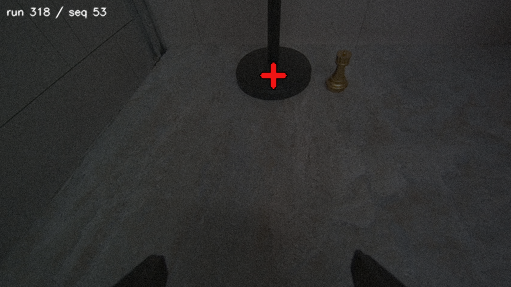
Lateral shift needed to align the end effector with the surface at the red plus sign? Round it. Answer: 2 cm to the right
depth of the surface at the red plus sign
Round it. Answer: about 28 cm
